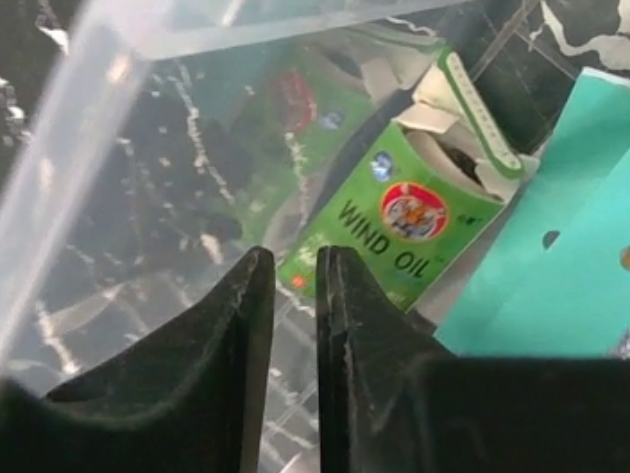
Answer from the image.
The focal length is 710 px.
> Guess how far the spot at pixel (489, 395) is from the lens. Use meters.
It's about 0.033 m away.
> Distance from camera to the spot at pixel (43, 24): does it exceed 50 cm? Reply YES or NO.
NO
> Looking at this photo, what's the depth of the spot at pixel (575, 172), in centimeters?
Around 15.3 cm.
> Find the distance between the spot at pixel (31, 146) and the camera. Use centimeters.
The camera is 24.3 cm from the spot at pixel (31, 146).
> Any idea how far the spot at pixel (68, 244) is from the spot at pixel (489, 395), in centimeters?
It's about 23.8 cm.
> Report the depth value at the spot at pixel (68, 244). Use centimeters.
Estimated at 25.1 cm.
